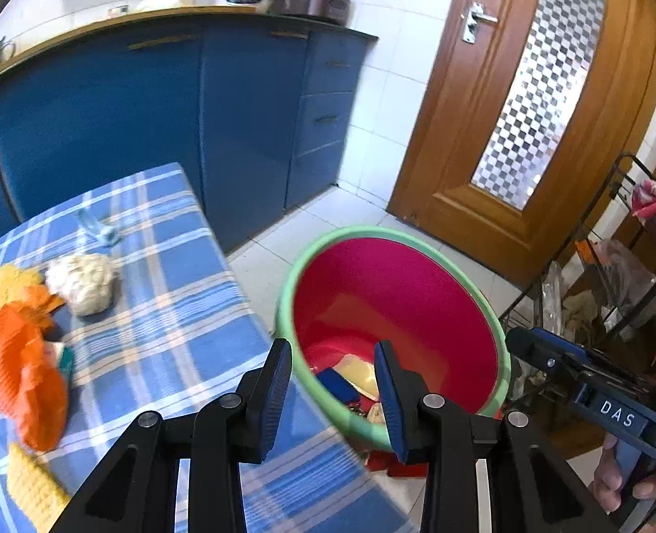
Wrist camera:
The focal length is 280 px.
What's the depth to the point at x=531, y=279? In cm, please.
105.5 centimetres
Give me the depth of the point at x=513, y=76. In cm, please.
66.7 centimetres
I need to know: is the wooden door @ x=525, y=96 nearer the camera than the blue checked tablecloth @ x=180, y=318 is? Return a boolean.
False
